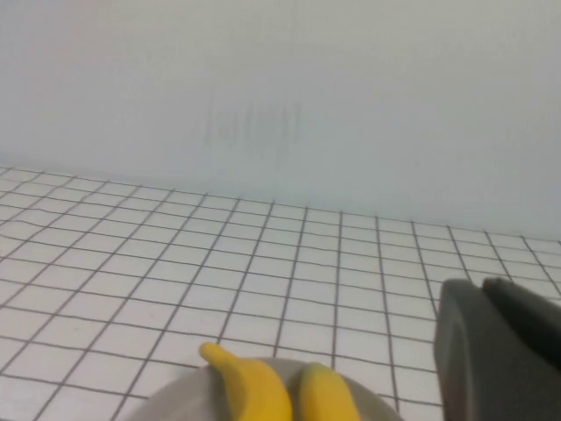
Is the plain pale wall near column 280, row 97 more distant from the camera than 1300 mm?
no

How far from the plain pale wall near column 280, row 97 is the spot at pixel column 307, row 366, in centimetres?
approximately 39.2 cm

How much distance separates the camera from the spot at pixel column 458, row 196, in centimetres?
approximately 72.8 cm

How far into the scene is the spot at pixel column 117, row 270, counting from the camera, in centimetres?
approximately 55.5 cm

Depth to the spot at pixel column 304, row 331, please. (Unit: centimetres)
approximately 48.4 cm

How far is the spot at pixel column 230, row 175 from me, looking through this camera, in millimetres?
approximately 748 mm

